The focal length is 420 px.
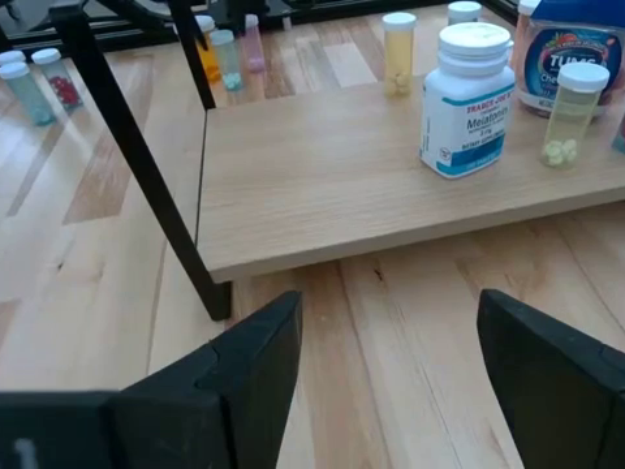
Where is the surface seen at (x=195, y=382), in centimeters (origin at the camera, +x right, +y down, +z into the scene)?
(-1.7, 2.1, 6.3)

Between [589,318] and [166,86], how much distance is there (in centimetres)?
52.0

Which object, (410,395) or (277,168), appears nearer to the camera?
(410,395)

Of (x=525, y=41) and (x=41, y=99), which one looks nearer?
(x=525, y=41)

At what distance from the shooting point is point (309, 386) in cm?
23.1

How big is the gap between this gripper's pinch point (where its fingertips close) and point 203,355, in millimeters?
53

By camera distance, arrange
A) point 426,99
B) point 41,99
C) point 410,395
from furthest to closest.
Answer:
point 41,99, point 426,99, point 410,395

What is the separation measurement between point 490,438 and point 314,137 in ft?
0.769

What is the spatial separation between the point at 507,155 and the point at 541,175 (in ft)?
0.095

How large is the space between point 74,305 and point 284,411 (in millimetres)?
258

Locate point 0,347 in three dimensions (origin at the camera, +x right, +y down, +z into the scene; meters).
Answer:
(-0.193, 0.070, 0.282)

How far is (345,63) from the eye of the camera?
53.3cm

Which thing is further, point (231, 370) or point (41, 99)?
point (41, 99)

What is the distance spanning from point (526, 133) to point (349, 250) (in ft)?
0.552

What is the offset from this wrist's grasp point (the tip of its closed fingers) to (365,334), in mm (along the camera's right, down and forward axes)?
(10, 40, 142)

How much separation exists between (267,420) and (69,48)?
14.8 centimetres

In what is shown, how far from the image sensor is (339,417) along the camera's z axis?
0.709 feet

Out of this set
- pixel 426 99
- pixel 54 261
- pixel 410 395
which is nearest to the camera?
pixel 410 395

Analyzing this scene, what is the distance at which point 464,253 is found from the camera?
0.929ft

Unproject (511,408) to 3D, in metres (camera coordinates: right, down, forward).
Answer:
(0.041, 0.036, 0.084)

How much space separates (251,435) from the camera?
7.3cm

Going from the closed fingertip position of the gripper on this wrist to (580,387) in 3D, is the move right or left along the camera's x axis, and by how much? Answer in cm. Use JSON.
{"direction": "right", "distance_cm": 1.9}

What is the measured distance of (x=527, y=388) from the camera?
7.6 cm

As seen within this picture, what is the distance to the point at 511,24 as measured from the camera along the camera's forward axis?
22.34 inches

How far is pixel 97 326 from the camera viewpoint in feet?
0.931

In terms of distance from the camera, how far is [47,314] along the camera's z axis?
0.296 metres

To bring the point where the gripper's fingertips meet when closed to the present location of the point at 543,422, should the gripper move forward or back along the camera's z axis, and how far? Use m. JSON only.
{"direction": "back", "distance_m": 0.036}
